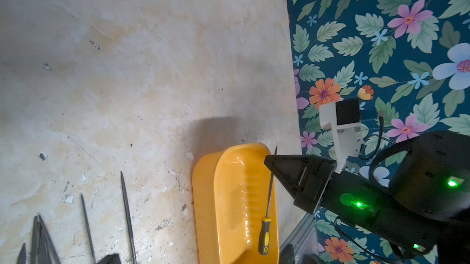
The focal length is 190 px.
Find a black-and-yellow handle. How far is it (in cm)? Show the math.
Pixel: (266, 221)
Opposite edges: (262, 255), (267, 217)
Apparent span = √((267 − 262)² + (255 − 217)²) = 38 px
True span ≈ 6.8 cm
Depth = focal length × true span / apparent span = 190 × 6.8 / 38 = 34.0 cm
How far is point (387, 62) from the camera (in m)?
0.50
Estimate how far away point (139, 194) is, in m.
0.25
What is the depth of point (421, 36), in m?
0.45
